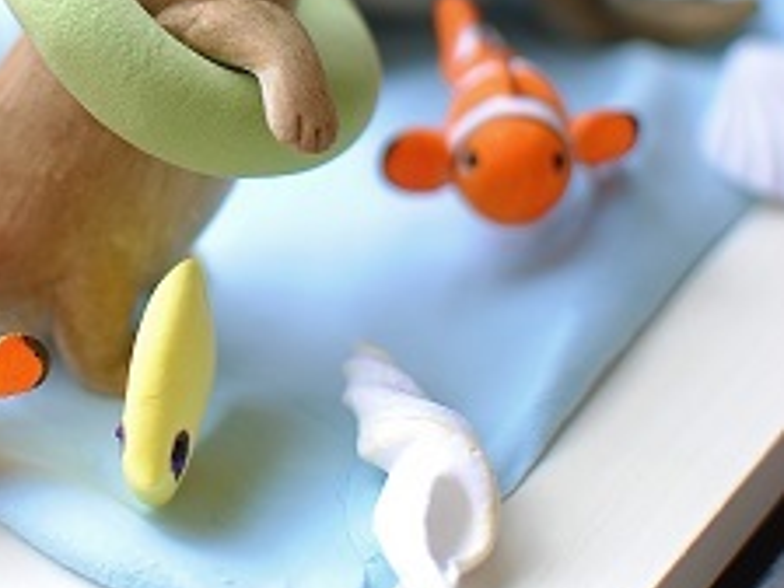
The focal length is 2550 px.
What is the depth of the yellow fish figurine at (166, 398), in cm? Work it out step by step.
Endpoints: (195, 257), (144, 506)
Physical size ≈ 4.1 cm
Size in the image = sqrt((195 - 144)^2 + (506 - 257)^2) = 254 px
Distance from the camera = focal length * physical size / size in the image = 2550 * 4.1 / 254 = 41.2 cm
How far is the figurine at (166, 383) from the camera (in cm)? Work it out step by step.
Endpoints: (193, 256), (147, 507)
Physical size ≈ 4.1 cm
Size in the image = sqrt((193 - 147)^2 + (507 - 256)^2) = 255 px
Distance from the camera = focal length * physical size / size in the image = 2550 * 4.1 / 255 = 41.0 cm
